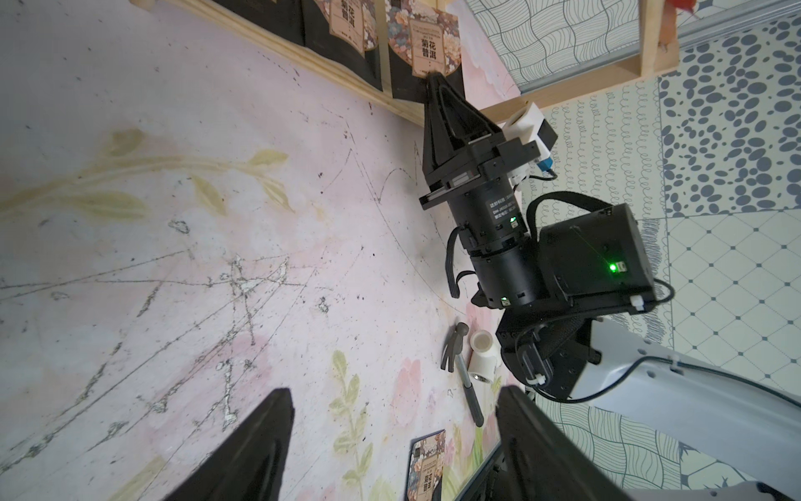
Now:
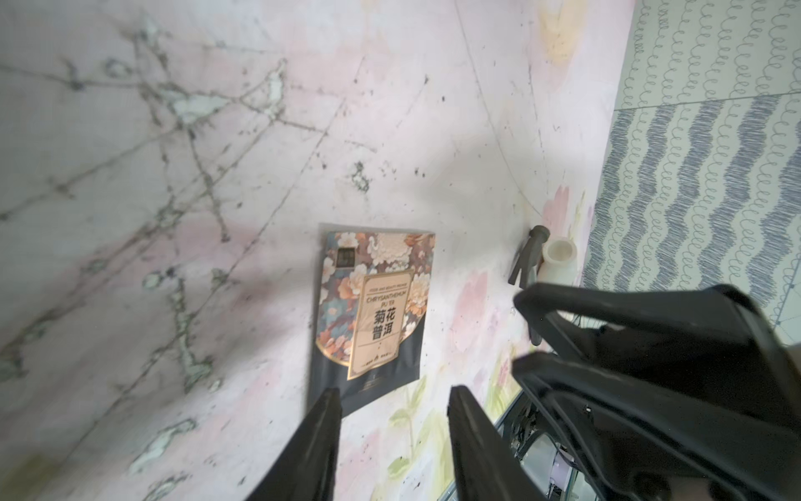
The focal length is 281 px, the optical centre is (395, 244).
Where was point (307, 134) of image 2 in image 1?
[296, 287]
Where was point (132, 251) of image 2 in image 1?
[215, 351]
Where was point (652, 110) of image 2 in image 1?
hidden
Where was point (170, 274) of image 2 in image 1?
[227, 363]
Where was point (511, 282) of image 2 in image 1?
[442, 367]
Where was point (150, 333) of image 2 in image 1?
[214, 393]
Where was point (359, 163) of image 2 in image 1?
[323, 297]
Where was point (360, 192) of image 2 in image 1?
[323, 313]
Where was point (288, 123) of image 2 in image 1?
[287, 284]
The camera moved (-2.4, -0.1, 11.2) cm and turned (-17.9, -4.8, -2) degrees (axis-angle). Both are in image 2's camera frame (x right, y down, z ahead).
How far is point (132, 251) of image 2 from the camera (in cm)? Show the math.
Match in image 1: (215, 351)
Lens distortion: small
With the camera's turn undone = (215, 351) rotated by (17.9, 4.8, 2) degrees = (254, 251)
Shift in x = 254 − 132 = 122 px
Pixels from centre = 254 − 395 = -141 px
Depth = (focal length × move right − pixels from centre × move ahead) ÷ shift = (281 × (-2.4) − (-141) × 11.2) ÷ 122 = (-674.4 − (-1579.2)) ÷ 122 = 904.8 ÷ 122 = 7.4 cm
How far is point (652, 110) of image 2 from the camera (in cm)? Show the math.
Match in image 1: hidden, so can't triangulate
Depth by eye ≈ 51.8 cm
